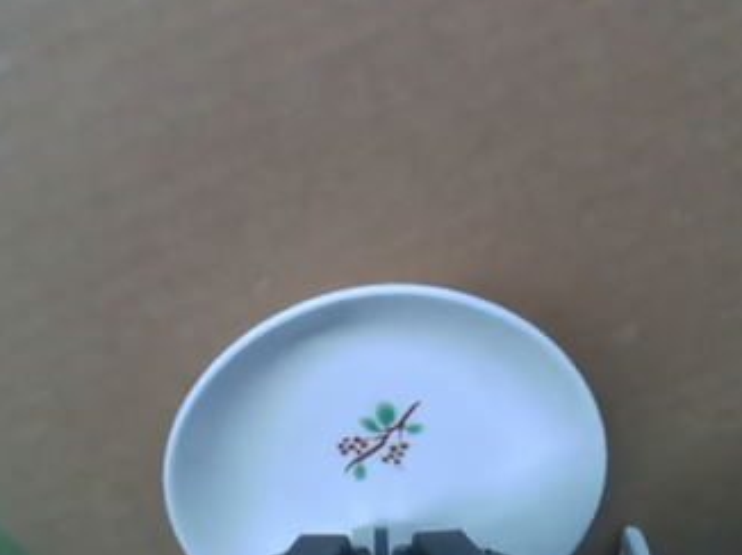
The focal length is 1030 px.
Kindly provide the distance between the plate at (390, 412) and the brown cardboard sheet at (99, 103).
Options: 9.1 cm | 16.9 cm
9.1 cm
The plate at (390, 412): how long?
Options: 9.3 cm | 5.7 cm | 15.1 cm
9.3 cm
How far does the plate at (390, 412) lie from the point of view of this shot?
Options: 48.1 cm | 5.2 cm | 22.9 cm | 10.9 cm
22.9 cm
